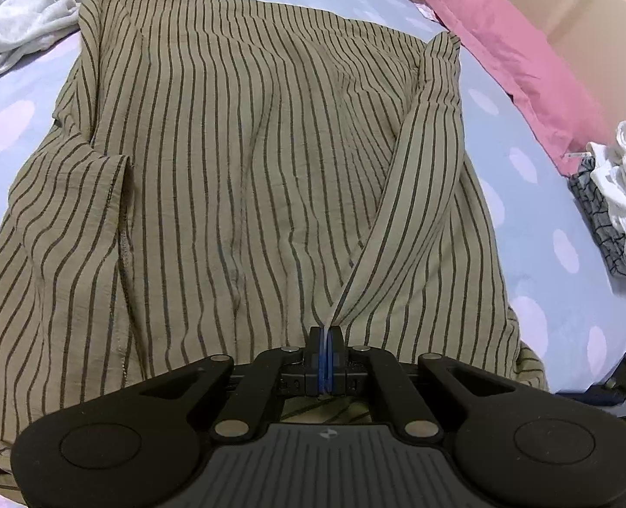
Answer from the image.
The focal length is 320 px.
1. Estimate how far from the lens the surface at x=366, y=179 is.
258 millimetres.
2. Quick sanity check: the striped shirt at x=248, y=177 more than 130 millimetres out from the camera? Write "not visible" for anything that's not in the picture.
Yes.
